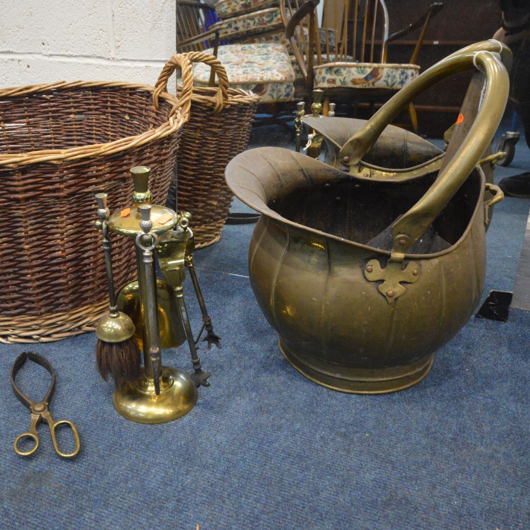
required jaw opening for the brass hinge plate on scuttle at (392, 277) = 87 mm
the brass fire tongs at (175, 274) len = 272 mm
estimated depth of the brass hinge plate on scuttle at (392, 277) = 1072 mm
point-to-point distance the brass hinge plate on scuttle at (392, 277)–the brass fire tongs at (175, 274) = 334 mm
